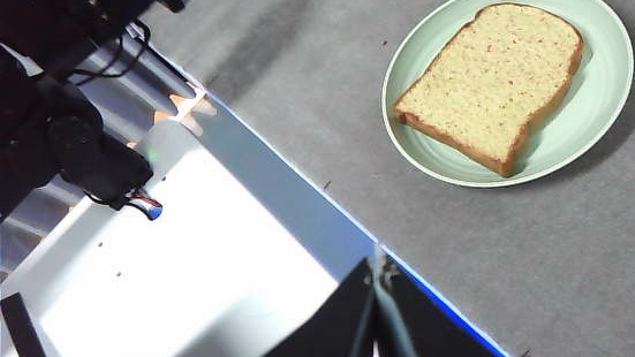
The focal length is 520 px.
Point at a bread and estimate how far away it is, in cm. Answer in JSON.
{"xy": [500, 76], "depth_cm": 42.0}
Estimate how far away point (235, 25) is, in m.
0.617
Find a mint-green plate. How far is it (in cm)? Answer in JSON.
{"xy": [592, 105], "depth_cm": 40.1}
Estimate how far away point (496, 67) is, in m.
0.426
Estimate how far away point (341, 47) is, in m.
0.538
